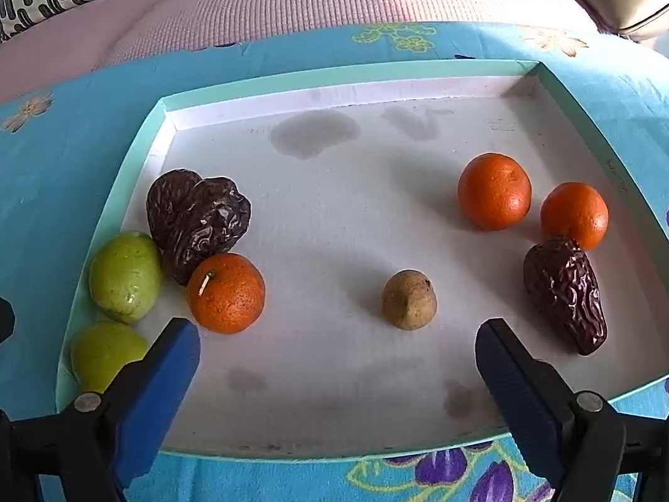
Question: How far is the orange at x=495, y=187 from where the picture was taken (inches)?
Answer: About 6.8 in from the camera.

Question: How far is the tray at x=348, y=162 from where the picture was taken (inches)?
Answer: About 9.2 in from the camera.

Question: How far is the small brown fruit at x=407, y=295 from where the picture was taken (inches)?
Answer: About 6.0 in from the camera.

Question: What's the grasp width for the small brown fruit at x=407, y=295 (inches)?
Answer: Maybe 0.9 in.

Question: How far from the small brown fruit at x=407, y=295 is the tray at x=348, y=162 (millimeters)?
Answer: roughly 107 mm

